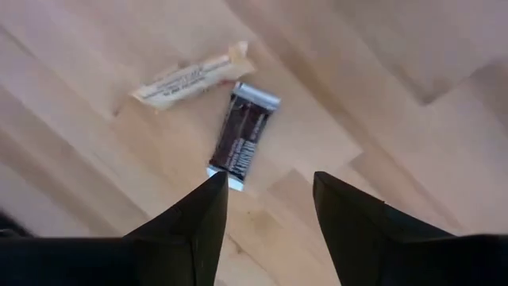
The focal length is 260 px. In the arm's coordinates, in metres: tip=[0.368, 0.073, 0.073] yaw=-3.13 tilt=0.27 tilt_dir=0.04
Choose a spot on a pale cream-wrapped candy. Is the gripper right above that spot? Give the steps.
Pale cream-wrapped candy: at (190, 75)
Going straight down, the gripper lands at: (298, 130)
Offset right in the picture ≈ -0.068 m
Offset up in the picture ≈ 0.037 m
Picture right, in the arm's axes = (cos(yaw), sin(yaw)) = (cos(-3.13), sin(-3.13)) = (-1.000, -0.012)
Picture up, in the arm's axes = (-sin(yaw), cos(yaw)) = (0.012, -1.000)
Move = offset right * picture right + offset up * picture up = -0.068 * (-1.000, -0.012) + 0.037 * (0.012, -1.000) = (0.068, -0.036) m
Target = tip + move = (0.368, 0.073) + (0.068, -0.036) = (0.436, 0.037) m
Distance to move = sqrt(0.068^2 + (-0.036)^2) = 0.077 m
Lined up (within 0.02 m)? 0.077 >= 0.02, so no
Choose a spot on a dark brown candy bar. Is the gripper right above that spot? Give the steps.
Dark brown candy bar: at (241, 139)
Going straight down, the gripper lands at: (298, 130)
Offset right in the picture ≈ -0.037 m
Offset up in the picture ≈ -0.007 m
Picture right, in the arm's axes = (cos(yaw), sin(yaw)) = (cos(-3.13), sin(-3.13)) = (-1.000, -0.012)
Picture up, in the arm's axes = (-sin(yaw), cos(yaw)) = (0.012, -1.000)
Move = offset right * picture right + offset up * picture up = -0.037 * (-1.000, -0.012) + (-0.007) * (0.012, -1.000) = (0.037, 0.007) m
Target = tip + move = (0.368, 0.073) + (0.037, 0.007) = (0.405, 0.080) m
Distance to move = sqrt(0.037^2 + 0.007^2) = 0.038 m
Lined up (within 0.02 m)? 0.038 >= 0.02, so no
